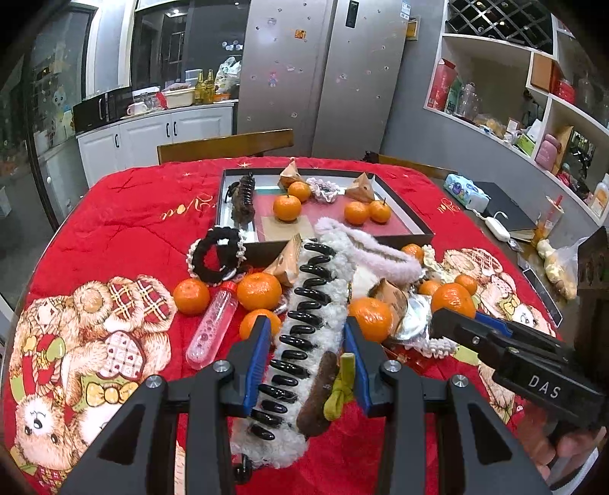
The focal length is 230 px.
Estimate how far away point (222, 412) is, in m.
0.061
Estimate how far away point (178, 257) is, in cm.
27.0
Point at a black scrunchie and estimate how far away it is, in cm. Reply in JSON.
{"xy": [227, 255], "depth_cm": 24.3}
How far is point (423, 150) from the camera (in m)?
1.057
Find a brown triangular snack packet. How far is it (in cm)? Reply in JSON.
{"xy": [360, 191], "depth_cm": 40.9}
